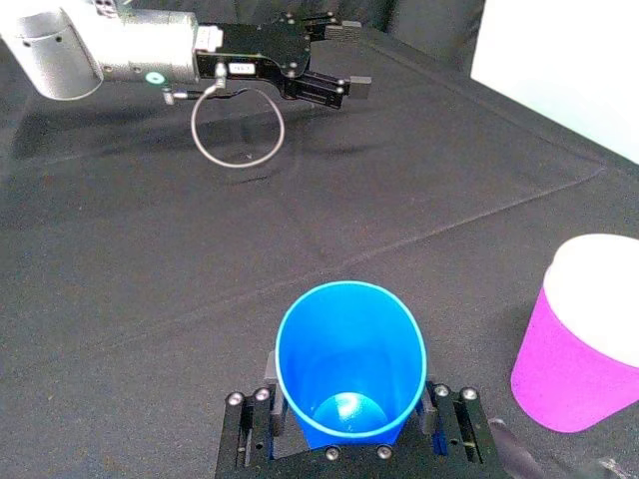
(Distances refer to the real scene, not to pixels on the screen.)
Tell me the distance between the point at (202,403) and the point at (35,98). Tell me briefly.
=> About 53.4 cm.
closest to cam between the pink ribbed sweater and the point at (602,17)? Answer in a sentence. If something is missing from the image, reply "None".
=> None
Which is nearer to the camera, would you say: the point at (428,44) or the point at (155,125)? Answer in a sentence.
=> The point at (155,125) is nearer the lens.
